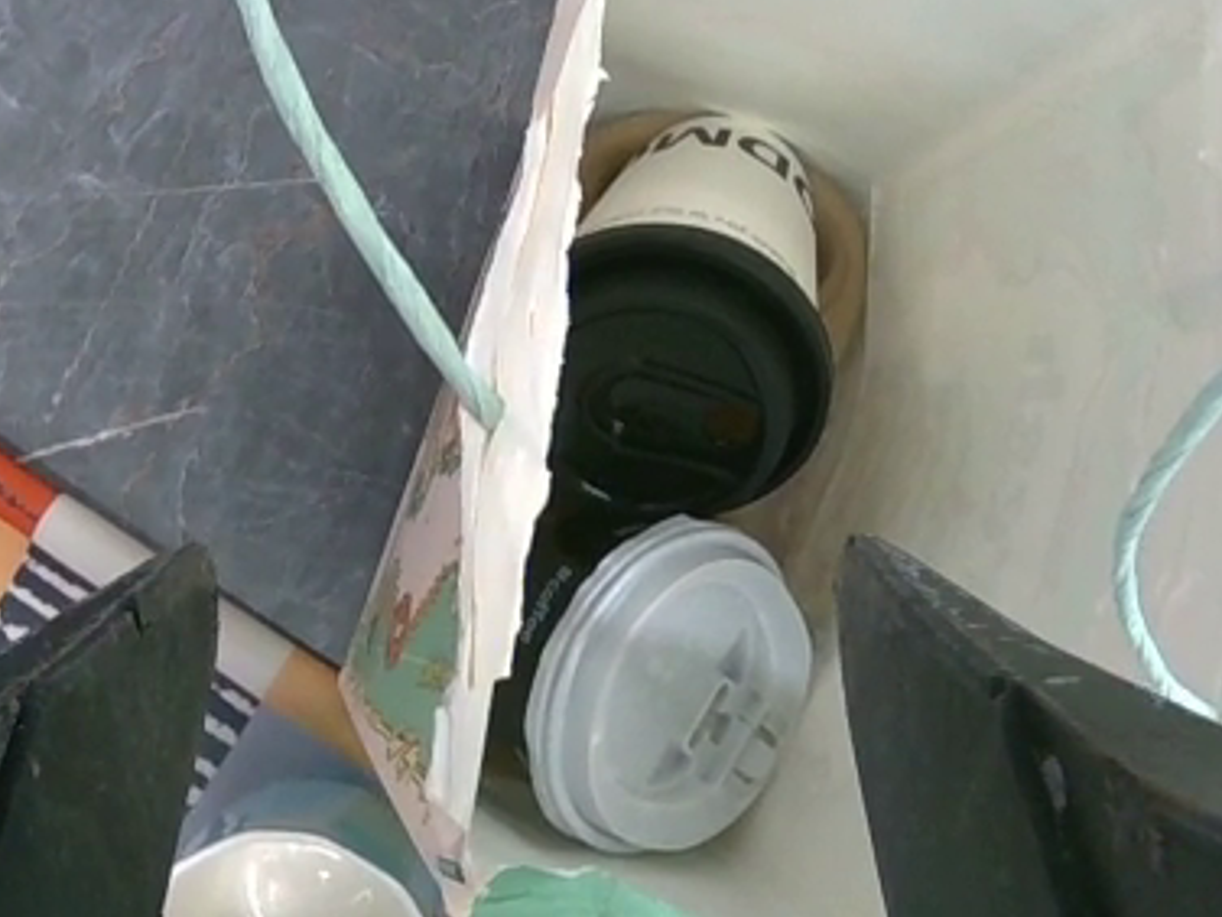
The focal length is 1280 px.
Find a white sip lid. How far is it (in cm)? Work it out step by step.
Location: (667, 694)
Endpoints: (595, 847), (741, 535)
Size in pixels = sqrt((741 - 595)**2 + (847 - 535)**2) = 344 px
Physical size ~ 8.7 cm
Depth = focal length * physical size / size in pixels = 1280 * 8.7 / 344 = 32.4 cm
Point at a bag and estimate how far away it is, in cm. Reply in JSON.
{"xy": [1064, 37], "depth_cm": 27.4}
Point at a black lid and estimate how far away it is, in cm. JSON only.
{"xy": [697, 362], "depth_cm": 32.4}
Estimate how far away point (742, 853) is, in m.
0.33
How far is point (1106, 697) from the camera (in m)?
0.10
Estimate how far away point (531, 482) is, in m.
0.18
